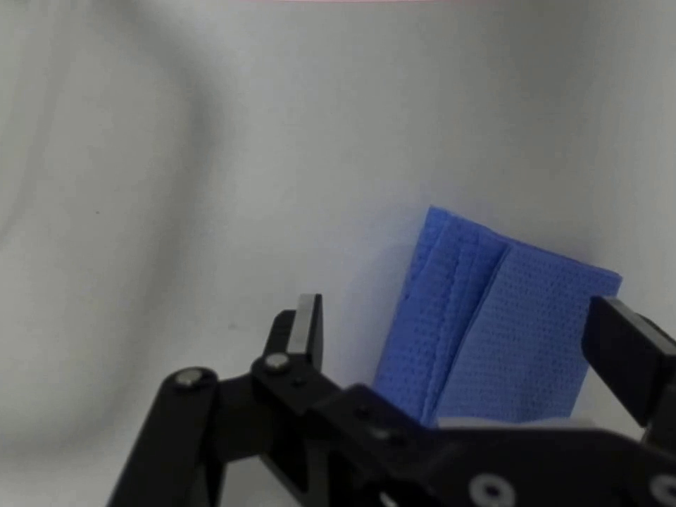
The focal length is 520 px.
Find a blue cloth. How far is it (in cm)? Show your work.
Location: (480, 360)
Edge pixels: (461, 415), (525, 244)
Size in the image = √((525 − 461)² + (415 − 244)²) = 183 px
True size ≈ 7.6 cm
Depth = focal length × true size / size in the image = 520 × 7.6 / 183 = 21.6 cm
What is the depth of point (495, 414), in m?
0.226
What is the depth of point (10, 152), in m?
0.125
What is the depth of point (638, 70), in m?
0.247
